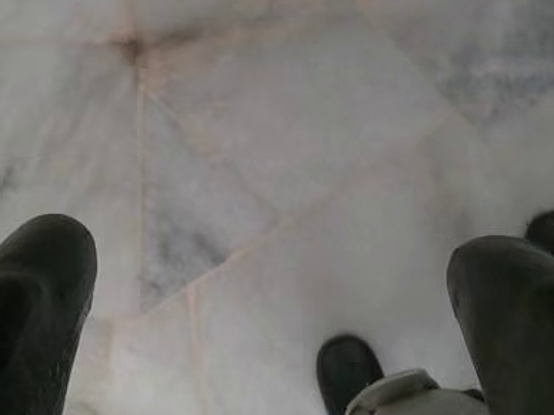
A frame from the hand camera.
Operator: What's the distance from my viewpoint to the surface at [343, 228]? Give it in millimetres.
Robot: The depth of the surface at [343, 228] is 625 mm.
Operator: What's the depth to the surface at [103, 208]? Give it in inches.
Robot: The surface at [103, 208] appears at a camera distance of 24 in.
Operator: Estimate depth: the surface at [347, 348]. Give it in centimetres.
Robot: The surface at [347, 348] sits 61 cm from the camera.
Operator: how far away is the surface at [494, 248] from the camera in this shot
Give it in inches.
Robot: The depth of the surface at [494, 248] is 4 in.
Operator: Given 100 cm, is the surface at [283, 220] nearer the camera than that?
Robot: Yes
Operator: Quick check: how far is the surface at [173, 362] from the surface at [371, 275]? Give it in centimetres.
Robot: The straight-line distance between the surface at [173, 362] and the surface at [371, 275] is 23 cm.
